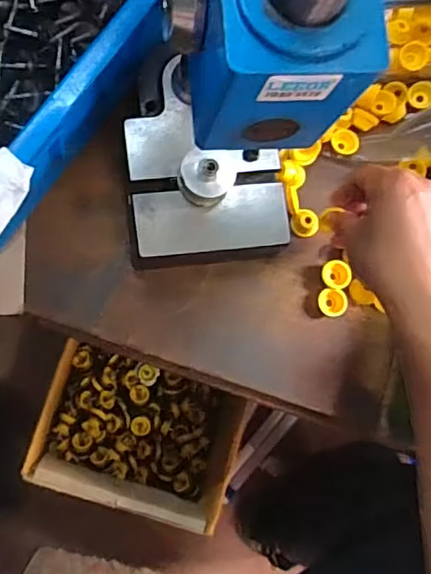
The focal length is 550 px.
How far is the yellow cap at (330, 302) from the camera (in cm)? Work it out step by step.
Edge pixels: (317, 302), (348, 302)
Physical size ≈ 2.7 cm
Apparent size = 348 - 317 = 31 px
Depth = focal length · physical size / apparent size = 550 · 2.7 / 31 = 47.9 cm
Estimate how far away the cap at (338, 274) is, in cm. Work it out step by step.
Edge pixels: (320, 274), (352, 274)
Physical size ≈ 2.7 cm
Apparent size = 352 - 320 = 32 px
Depth = focal length · physical size / apparent size = 550 · 2.7 / 32 = 46.4 cm
